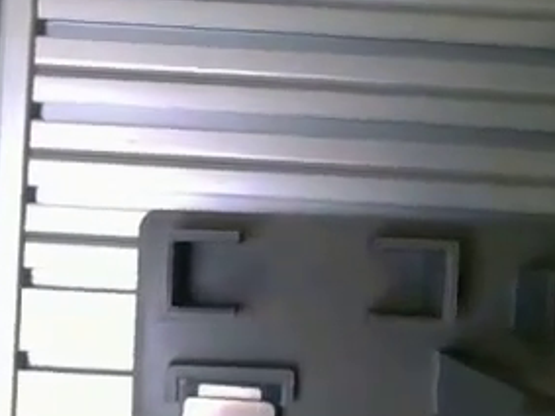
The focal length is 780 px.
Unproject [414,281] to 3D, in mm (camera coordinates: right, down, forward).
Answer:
(64, 35, 367)

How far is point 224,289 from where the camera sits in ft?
1.190

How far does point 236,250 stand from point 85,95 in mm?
104

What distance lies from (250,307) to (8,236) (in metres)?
0.120

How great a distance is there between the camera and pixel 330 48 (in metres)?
0.379

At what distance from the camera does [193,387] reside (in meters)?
0.349

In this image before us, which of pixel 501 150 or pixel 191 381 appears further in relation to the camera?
pixel 501 150

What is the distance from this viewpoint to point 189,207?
0.371 m

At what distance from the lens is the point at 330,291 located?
14.38 inches

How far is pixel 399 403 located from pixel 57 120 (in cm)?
21.1

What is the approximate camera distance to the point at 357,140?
0.377 m

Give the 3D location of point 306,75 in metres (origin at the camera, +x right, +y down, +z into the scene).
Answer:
(0.014, -0.063, 0.378)

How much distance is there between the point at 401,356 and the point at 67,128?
0.192m

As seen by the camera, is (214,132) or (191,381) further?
(214,132)

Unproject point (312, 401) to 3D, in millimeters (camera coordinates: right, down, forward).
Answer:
(17, 92, 362)

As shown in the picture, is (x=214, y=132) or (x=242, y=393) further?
(x=214, y=132)

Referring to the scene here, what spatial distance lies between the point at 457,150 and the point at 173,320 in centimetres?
15.8

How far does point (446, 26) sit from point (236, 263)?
0.152m

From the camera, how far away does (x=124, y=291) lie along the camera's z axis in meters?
0.367

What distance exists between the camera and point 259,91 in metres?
0.376

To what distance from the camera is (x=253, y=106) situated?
0.375 meters
